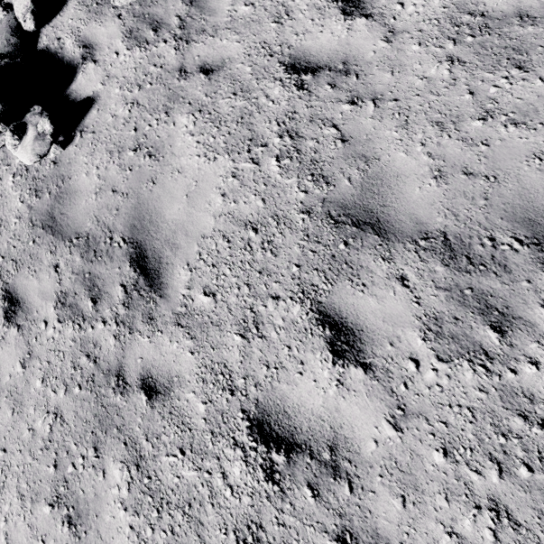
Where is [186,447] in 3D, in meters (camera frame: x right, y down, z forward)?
(-0.81, 1.66, 2.75)

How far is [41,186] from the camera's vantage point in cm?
419

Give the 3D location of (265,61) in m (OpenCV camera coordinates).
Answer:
(-0.09, -2.79, 3.82)

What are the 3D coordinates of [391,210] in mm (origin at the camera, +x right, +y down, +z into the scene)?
(1179, -604, 2839)

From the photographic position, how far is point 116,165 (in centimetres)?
397

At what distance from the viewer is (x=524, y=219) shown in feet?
8.29

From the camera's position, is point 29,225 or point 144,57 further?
point 144,57

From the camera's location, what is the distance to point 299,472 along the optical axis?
242cm

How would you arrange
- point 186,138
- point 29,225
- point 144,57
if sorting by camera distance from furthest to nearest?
point 144,57
point 29,225
point 186,138

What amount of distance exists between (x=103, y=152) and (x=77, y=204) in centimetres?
82

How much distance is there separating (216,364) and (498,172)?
3.25 m

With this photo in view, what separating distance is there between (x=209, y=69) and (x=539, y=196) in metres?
4.16

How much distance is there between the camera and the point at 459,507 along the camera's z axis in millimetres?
2095

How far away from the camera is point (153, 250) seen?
11.4ft

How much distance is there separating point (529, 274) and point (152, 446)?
373cm

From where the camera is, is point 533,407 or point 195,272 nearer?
point 533,407

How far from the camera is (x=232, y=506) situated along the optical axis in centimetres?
250

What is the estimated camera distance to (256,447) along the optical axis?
257 centimetres

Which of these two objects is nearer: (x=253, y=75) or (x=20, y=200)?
(x=253, y=75)

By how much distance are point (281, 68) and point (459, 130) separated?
230 cm

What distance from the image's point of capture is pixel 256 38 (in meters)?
3.95

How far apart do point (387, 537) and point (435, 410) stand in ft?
3.22

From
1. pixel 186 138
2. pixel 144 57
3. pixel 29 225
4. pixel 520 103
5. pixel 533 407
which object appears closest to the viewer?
pixel 533 407
